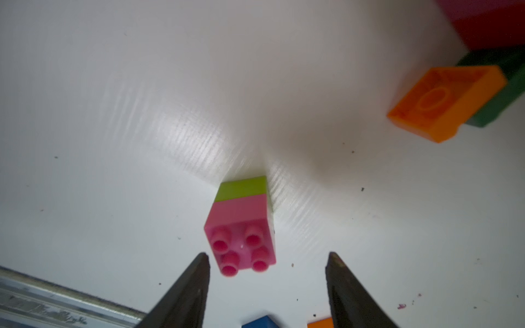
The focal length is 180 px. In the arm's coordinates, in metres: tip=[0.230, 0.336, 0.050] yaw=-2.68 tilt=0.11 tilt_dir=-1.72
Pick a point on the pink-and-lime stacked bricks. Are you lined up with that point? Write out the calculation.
Pink-and-lime stacked bricks: pixel (241, 224)
Spot straight below the gripper: (266, 262)
Error right in the picture ~ -0.013 m
Error up in the picture ~ 0.021 m
Picture right, in the arm's axes = (cos(yaw), sin(yaw)) = (cos(-2.68), sin(-2.68)) = (-0.895, -0.445)
Picture up, in the arm's axes = (-sin(yaw), cos(yaw)) = (0.445, -0.895)
Move = error right * picture right + error up * picture up = -0.013 * (-0.895, -0.445) + 0.021 * (0.445, -0.895) = (0.021, -0.013) m
Target = tip + move = (0.230, 0.336) + (0.021, -0.013) = (0.251, 0.323) m
Distance to move = sqrt(0.021**2 + (-0.013)**2) = 0.025 m
Lined up (within 0.02 m)? 0.025 >= 0.02, so no
